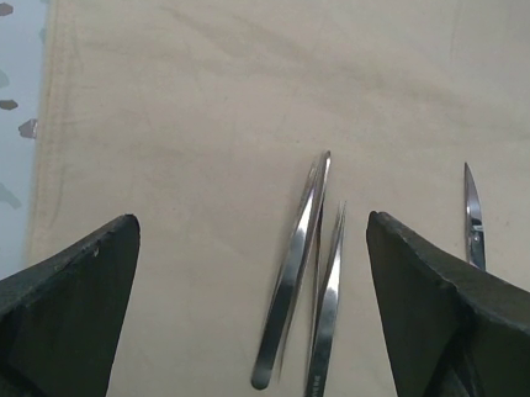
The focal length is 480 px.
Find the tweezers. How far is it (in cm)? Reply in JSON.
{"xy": [309, 215], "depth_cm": 27.9}
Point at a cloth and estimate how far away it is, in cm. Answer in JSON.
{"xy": [268, 6], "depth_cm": 30.1}
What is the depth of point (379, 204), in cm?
28.9
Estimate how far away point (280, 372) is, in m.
0.264
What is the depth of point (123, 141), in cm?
27.4
